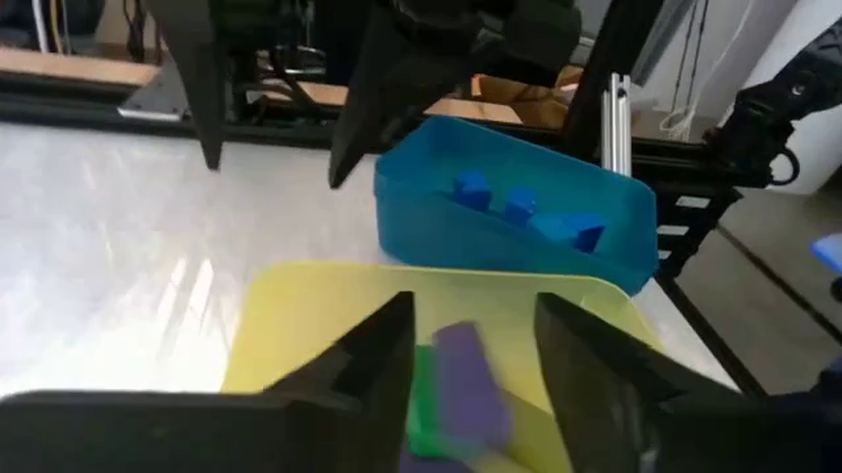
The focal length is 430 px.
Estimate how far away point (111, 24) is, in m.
2.433
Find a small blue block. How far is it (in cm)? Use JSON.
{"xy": [471, 189], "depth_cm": 35.3}
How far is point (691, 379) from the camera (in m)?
0.063
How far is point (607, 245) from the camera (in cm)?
35.2
